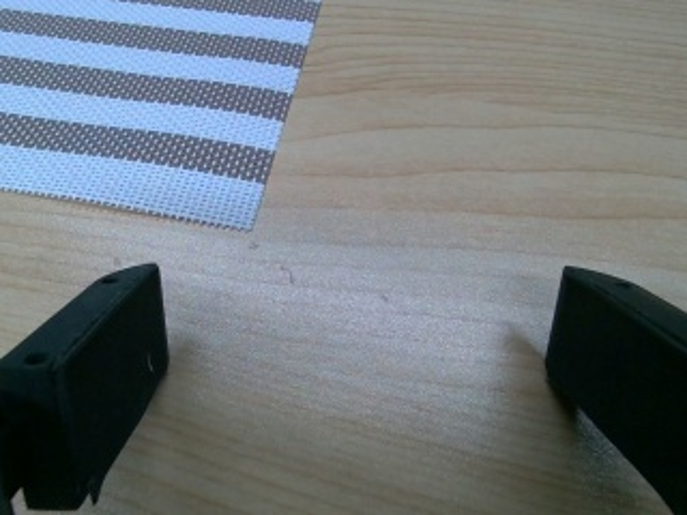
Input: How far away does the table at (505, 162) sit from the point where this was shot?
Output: That's 13.0 cm.
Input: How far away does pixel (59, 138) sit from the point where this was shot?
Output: That's 12.6 cm.
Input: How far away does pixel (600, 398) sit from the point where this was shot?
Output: That's 7.8 cm.
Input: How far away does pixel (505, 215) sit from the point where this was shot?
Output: That's 12.2 cm.
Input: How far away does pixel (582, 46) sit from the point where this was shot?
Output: That's 15.5 cm.
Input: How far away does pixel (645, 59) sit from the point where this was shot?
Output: That's 15.4 cm.
